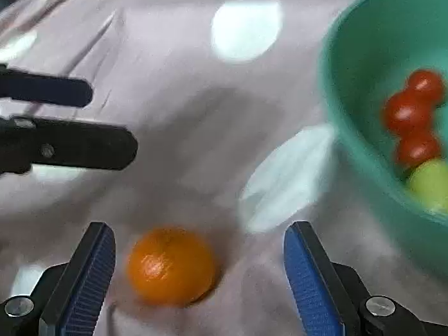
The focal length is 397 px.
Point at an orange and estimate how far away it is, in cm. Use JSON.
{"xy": [173, 264], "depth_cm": 17.7}
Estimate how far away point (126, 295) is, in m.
0.186
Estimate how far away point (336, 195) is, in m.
0.191
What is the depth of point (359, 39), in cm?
21.6
